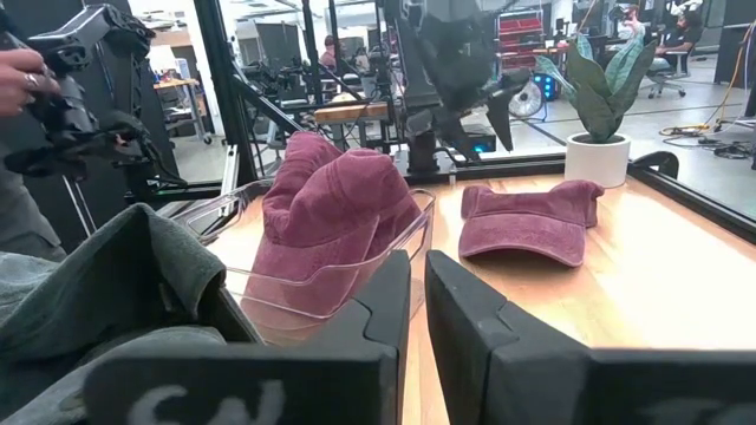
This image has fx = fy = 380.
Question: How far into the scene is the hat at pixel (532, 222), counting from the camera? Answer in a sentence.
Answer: Relative to the camera, the hat at pixel (532, 222) sits at a depth of 45.5cm.

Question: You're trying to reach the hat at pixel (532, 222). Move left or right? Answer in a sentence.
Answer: Relative to my fingers, the hat at pixel (532, 222) is on my right.

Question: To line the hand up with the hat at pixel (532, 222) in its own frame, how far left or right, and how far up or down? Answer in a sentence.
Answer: To center the hat at pixel (532, 222) on the tool axis, the gripper moves 17.2cm to the right and 11.4cm down.

